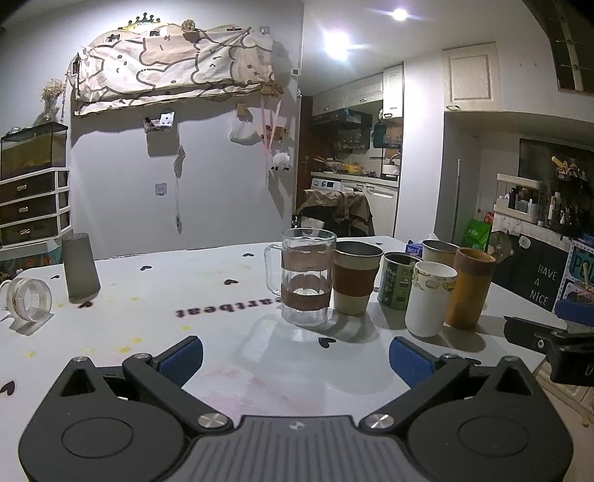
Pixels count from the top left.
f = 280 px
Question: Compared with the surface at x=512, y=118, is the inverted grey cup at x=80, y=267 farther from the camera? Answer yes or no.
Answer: no

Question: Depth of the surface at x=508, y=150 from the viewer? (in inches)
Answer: Estimated at 63.3 inches.

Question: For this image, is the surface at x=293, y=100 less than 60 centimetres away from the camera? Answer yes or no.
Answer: no

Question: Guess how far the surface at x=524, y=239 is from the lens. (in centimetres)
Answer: Somewhere near 126.4 centimetres.

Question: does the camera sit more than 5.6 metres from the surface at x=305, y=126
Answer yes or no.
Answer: no

